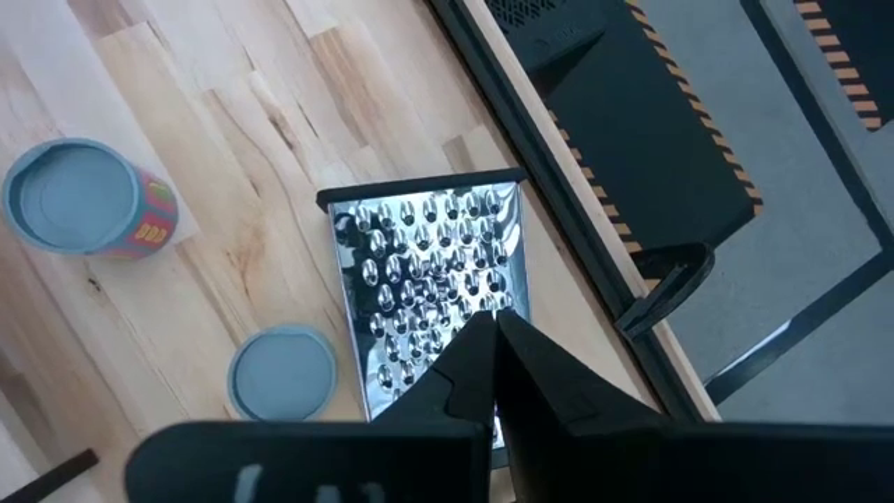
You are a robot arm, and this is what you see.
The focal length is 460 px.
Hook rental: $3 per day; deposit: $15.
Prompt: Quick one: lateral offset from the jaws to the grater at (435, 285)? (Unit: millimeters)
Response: left by 21 millimetres

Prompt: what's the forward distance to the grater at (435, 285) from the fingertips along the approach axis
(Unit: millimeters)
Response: 153 millimetres

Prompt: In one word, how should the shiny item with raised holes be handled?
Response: Carefully

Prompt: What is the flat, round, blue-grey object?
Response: A lid

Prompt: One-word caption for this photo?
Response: Workbench

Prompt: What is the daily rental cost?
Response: $3 per day

